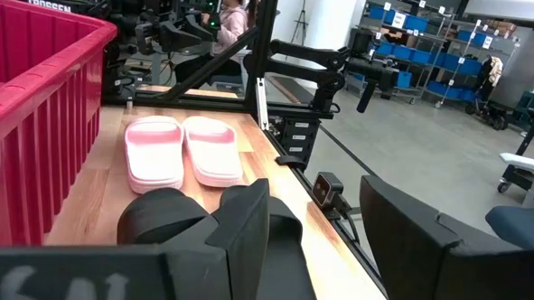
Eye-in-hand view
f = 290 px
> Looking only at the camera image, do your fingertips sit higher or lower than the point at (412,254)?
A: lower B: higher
B
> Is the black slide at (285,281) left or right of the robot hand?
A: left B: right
A
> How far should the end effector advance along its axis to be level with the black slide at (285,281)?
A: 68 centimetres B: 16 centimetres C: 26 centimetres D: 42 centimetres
B
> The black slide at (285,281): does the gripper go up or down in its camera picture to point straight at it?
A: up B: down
B
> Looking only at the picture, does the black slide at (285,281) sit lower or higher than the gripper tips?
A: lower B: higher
A
